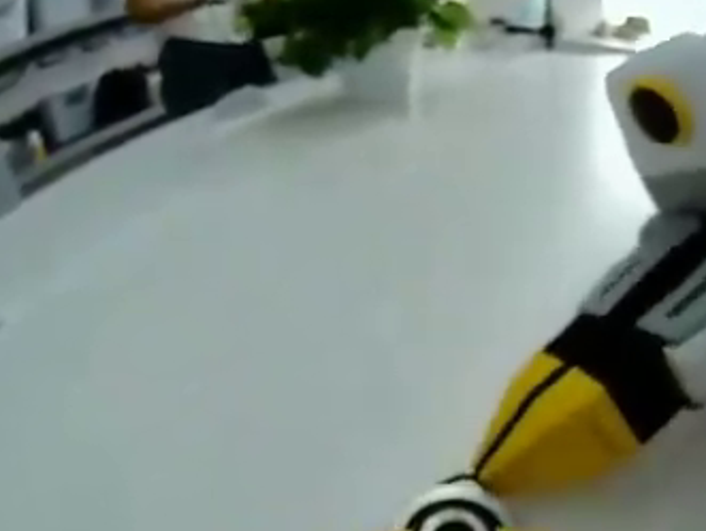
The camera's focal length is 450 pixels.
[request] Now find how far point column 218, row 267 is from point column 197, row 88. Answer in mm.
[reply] approx. 1097 mm
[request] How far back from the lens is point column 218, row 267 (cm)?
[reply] approx. 32.4 cm
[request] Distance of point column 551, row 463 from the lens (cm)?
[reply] approx. 12.3 cm
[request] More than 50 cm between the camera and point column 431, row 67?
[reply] yes
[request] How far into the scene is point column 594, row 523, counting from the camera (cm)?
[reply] approx. 11.9 cm
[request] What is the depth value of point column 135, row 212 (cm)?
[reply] approx. 48.8 cm
